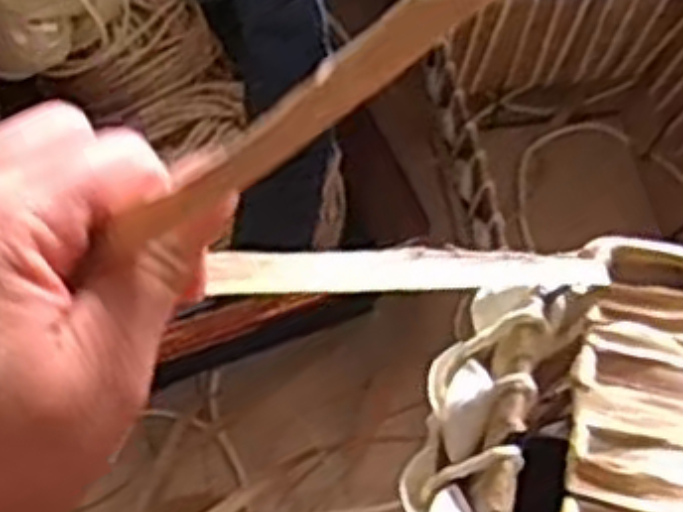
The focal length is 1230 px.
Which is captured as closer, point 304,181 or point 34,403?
point 34,403

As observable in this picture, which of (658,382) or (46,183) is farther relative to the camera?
(658,382)

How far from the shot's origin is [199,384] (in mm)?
976

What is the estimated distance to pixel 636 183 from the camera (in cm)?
118.4

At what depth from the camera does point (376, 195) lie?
0.97 m

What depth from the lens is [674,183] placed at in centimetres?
116.6

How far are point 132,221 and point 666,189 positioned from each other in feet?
3.17

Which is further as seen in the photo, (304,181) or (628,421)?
(304,181)

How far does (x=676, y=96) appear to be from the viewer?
44.05 inches

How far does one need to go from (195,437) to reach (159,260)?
0.71 meters

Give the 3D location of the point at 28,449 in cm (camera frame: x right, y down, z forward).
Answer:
(-6.7, 4.1, 25.6)

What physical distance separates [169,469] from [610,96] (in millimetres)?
538

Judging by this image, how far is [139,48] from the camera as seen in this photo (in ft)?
3.38

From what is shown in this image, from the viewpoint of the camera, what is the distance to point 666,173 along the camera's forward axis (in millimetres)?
1167

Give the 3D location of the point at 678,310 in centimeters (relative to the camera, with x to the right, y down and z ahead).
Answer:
(9.3, 1.6, 35.2)

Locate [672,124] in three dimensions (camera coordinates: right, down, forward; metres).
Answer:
(0.291, -0.115, 1.132)

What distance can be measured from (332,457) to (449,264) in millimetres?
609

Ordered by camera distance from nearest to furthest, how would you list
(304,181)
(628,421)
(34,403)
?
(34,403)
(628,421)
(304,181)

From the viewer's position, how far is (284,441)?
95.5 centimetres

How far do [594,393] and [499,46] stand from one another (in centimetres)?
81.3

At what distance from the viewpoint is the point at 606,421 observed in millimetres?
329

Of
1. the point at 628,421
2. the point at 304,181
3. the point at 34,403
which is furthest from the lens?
the point at 304,181

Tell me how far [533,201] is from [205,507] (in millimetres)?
440
